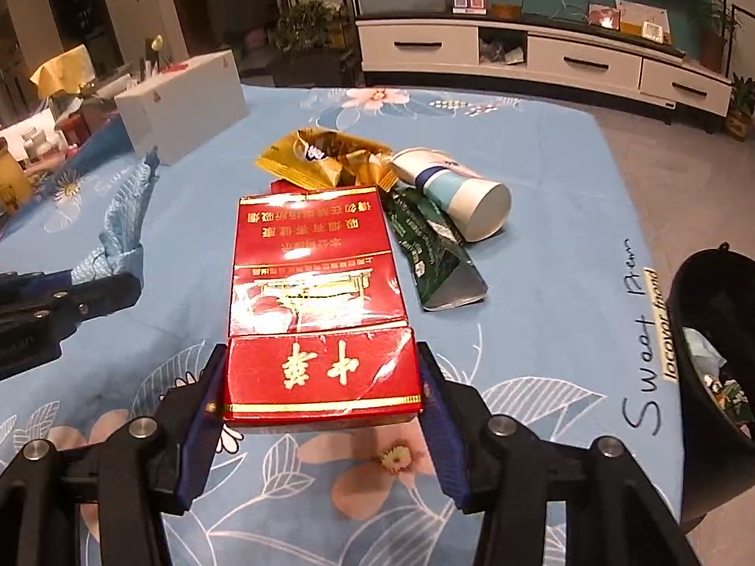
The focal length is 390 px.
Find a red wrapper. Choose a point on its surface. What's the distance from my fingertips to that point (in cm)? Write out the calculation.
Where the fingertips would meet: pixel (328, 361), depth ≈ 12.9 cm
Red wrapper: pixel (321, 340), depth ≈ 11.1 cm
Ahead = object depth - fingertip depth = 11.1 - 12.9 = -1.8 cm
Right of the fingertips ≈ -0.2 cm
Down from the fingertips ≈ -1.2 cm
Total distance = √(ahead² + right² + down²) = √((-1.8)² + (-0.2)² + (-1.2)²) = 2.2 cm
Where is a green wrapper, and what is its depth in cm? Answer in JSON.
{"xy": [447, 278], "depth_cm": 24.1}
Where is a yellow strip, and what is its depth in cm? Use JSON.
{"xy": [391, 400], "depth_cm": 9.9}
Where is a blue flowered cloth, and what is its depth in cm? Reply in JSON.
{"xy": [318, 544], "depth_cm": 15.5}
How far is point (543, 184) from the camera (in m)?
0.34
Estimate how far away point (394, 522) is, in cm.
15.9
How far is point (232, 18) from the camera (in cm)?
297.8
